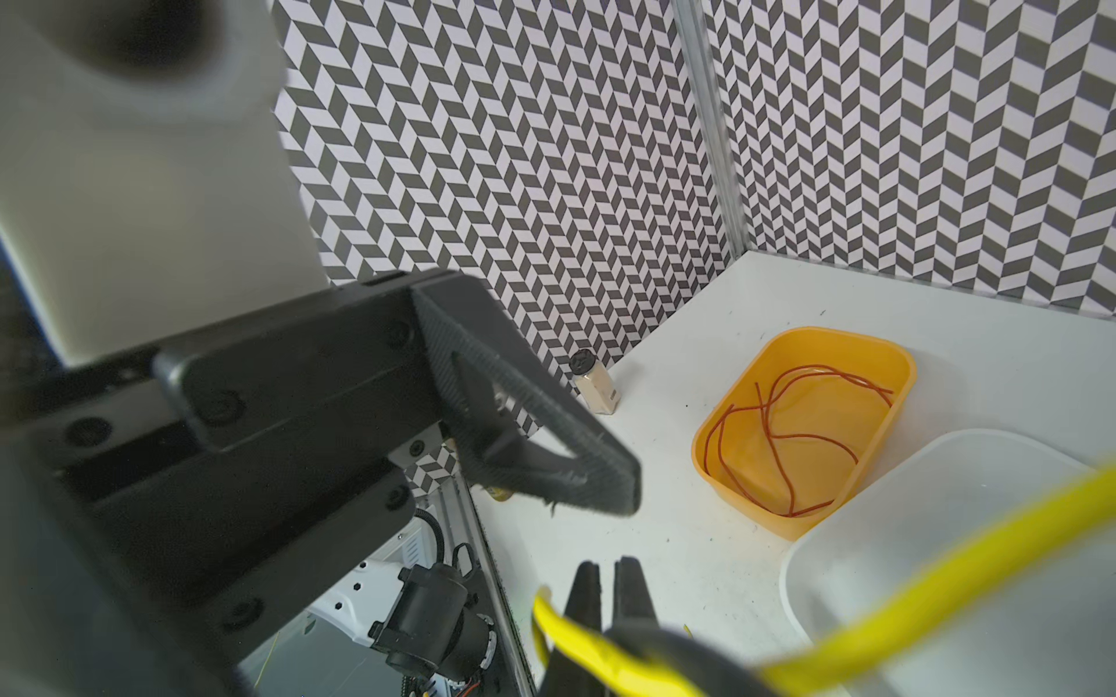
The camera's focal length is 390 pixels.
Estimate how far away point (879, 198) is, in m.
0.568
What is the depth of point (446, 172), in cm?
56.7
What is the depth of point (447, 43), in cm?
51.9
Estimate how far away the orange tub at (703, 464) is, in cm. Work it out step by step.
Real size ≈ 25.6 cm
Opposite edges: (741, 512), (865, 335)
Size in the image = √((865 - 741)² + (512 - 335)²) = 216 px
Depth = focal length × real size / size in the image = 390 × 25.6 / 216 = 46.2 cm
